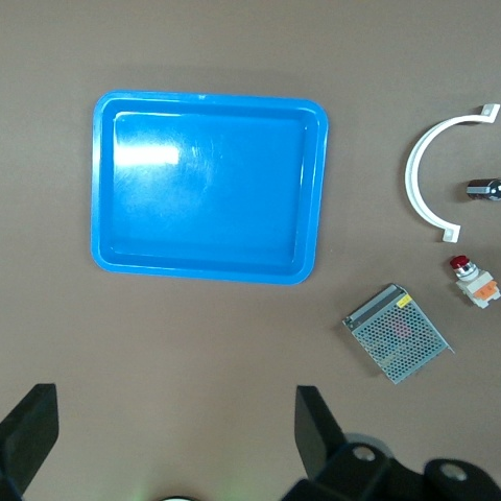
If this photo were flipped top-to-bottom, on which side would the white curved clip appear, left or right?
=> Right.
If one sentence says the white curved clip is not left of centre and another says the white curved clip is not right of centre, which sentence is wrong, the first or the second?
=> The second.
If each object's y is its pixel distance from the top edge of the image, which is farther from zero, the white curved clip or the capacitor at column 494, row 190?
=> The capacitor.
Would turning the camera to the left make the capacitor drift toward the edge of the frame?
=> Yes.
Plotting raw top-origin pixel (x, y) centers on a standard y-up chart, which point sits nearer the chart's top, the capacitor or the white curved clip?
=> The capacitor.
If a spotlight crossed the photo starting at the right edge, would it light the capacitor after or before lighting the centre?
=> Before.
